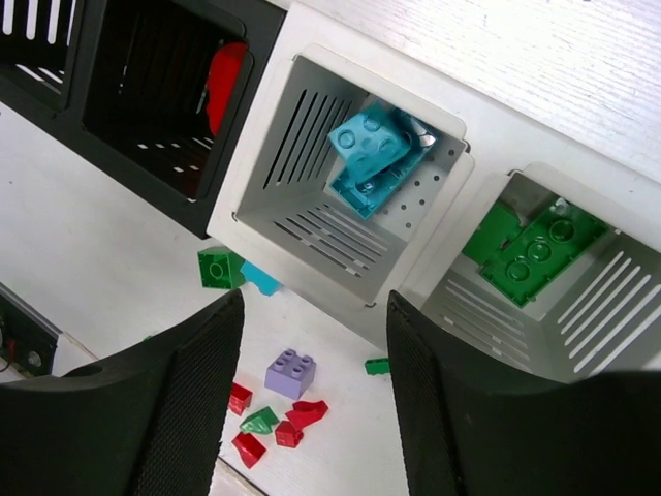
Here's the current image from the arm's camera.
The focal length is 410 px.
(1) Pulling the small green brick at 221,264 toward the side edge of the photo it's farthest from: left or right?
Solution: right
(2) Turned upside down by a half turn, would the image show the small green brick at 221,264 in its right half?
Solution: yes
